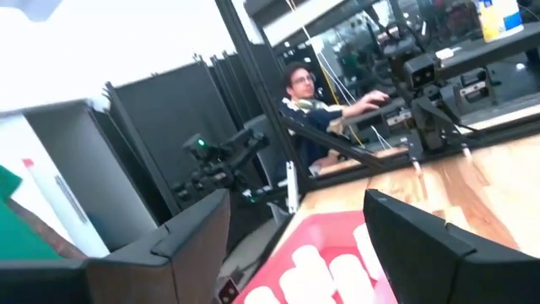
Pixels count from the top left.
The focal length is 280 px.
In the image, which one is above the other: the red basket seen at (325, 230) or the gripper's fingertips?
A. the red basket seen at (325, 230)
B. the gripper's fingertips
B.

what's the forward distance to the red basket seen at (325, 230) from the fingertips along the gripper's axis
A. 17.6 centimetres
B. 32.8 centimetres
B.

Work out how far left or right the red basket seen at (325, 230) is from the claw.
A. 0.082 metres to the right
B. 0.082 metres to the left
A.

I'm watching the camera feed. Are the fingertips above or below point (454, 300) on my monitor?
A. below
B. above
B.

